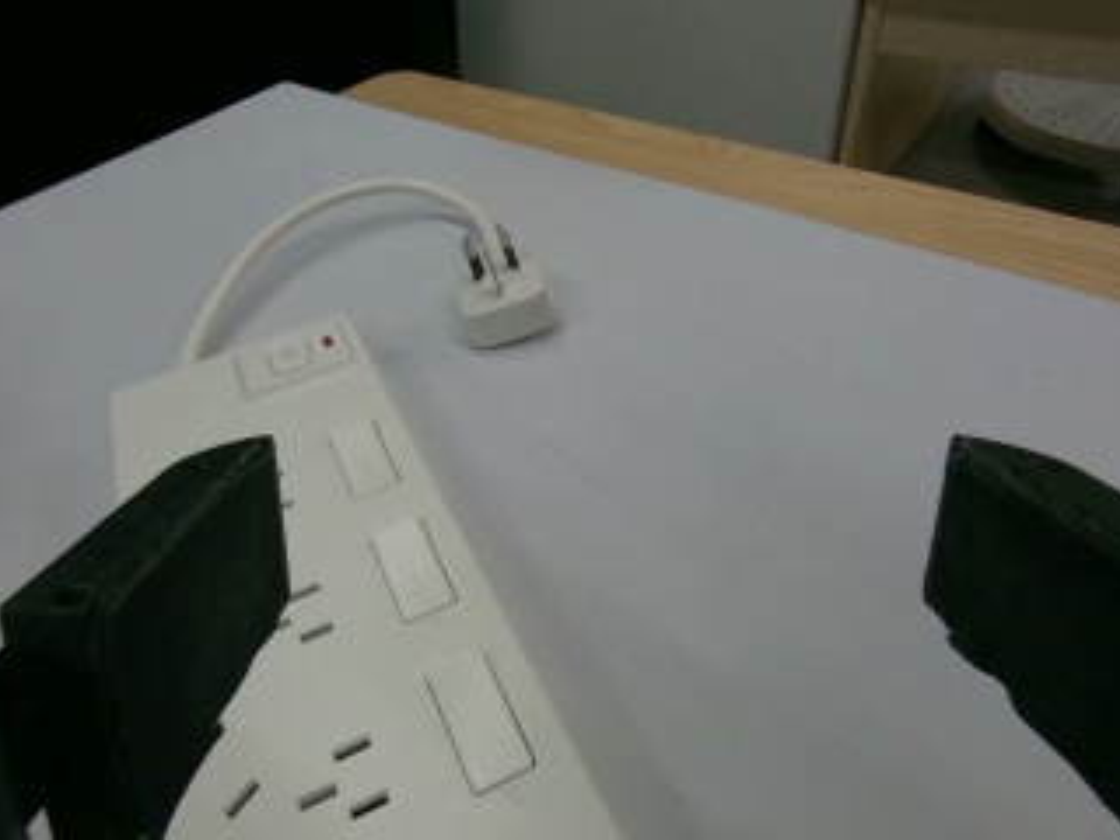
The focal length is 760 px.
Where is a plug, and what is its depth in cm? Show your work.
Position in the image: (505, 306)
Endpoints: (460, 298), (541, 275)
Size in pixels = sqrt((541 - 460)^2 + (298 - 275)^2) = 84 px
Physical size: about 3.2 cm
Distance = focal length * physical size / size in pixels = 760 * 3.2 / 84 = 29.0 cm
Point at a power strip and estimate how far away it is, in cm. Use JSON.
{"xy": [397, 740], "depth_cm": 15.8}
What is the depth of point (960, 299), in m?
0.285
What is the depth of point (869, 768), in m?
0.168
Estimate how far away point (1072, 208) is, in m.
1.416
